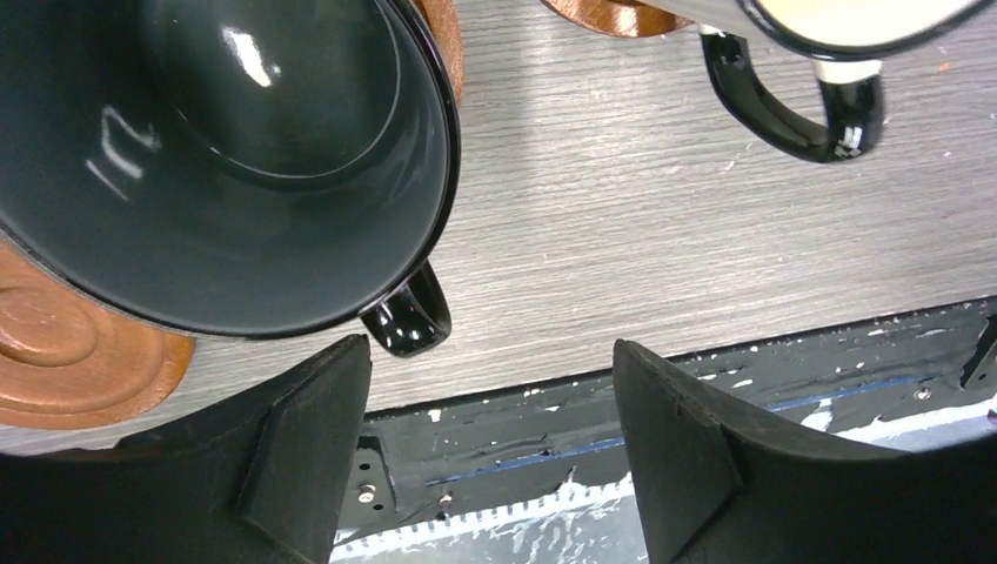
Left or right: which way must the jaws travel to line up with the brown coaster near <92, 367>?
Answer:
left
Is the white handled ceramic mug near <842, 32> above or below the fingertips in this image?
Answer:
above
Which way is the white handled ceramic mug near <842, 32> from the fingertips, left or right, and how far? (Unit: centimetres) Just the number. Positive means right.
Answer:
+6.8
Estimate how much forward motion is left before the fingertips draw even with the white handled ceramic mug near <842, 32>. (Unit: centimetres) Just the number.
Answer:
1.7
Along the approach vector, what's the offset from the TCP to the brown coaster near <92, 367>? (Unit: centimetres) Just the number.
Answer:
2.9
